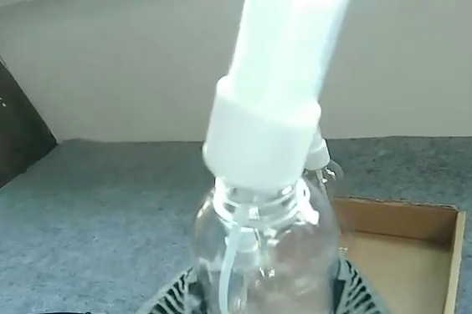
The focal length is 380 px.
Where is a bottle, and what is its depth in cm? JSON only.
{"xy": [266, 248], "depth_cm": 10.3}
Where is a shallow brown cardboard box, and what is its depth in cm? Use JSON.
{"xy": [404, 245], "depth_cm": 34.8}
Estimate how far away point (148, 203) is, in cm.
51.5
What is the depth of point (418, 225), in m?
0.340
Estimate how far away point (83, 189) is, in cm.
58.8
